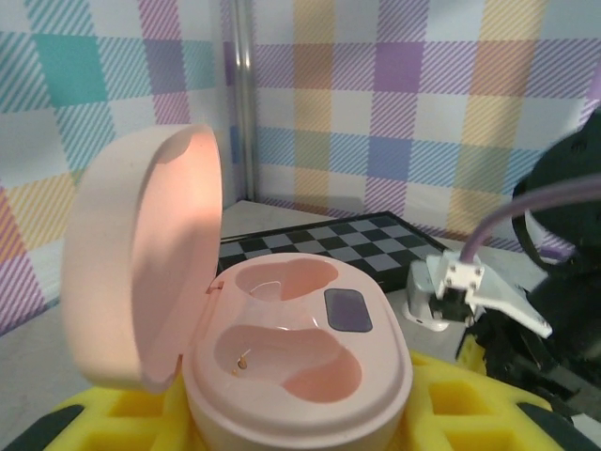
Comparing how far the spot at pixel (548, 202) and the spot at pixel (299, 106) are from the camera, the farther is the spot at pixel (299, 106).
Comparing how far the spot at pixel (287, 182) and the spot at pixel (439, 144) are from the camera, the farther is the spot at pixel (287, 182).
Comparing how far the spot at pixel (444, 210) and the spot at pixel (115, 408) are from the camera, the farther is the spot at pixel (444, 210).
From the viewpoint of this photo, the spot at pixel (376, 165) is 786 millimeters away.
